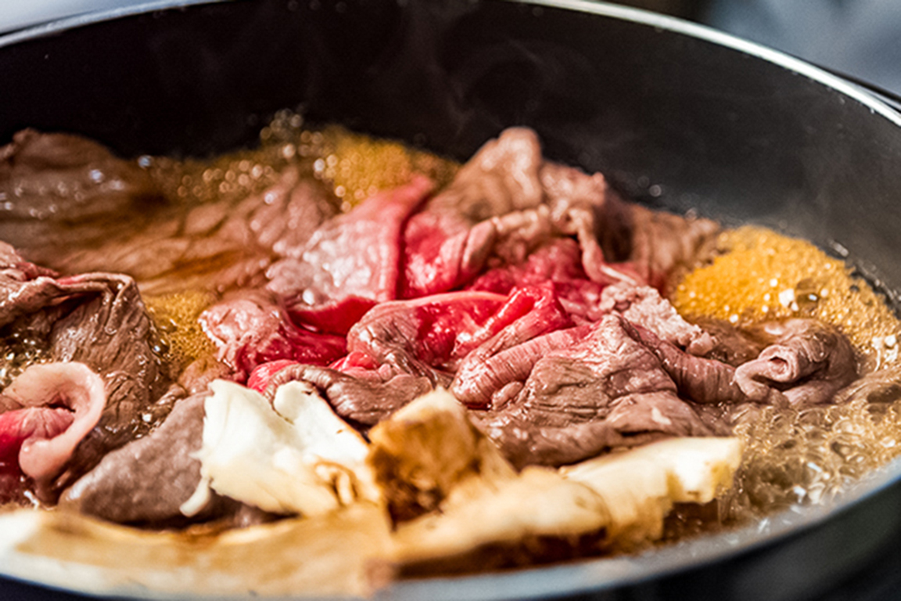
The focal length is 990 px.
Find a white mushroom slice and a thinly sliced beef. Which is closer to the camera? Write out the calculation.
White mushroom slice: at (281, 452), depth ≈ 23.8 cm
Thinly sliced beef: at (594, 401), depth ≈ 26.7 cm
Comparison: 23.8 < 26.7
Closer: white mushroom slice
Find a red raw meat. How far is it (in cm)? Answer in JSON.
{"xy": [348, 262], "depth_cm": 34.7}
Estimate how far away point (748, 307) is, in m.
0.34
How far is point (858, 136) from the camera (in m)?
0.33
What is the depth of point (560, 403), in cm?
26.6
